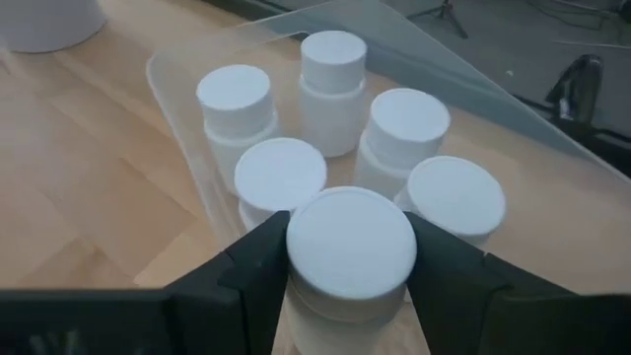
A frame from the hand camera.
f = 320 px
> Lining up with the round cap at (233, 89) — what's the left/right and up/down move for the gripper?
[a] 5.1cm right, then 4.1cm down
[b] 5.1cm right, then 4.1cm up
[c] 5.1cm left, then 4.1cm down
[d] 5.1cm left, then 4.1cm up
[d]
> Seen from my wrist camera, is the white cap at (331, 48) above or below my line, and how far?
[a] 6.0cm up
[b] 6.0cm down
[a]
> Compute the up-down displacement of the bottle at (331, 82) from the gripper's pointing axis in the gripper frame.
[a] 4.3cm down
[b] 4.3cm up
[b]
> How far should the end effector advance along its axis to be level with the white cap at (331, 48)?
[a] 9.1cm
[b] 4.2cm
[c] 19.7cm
[a]
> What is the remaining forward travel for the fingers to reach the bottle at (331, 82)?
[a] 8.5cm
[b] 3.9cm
[a]
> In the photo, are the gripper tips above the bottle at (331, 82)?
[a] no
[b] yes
[a]
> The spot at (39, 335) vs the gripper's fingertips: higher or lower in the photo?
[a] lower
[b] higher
[a]
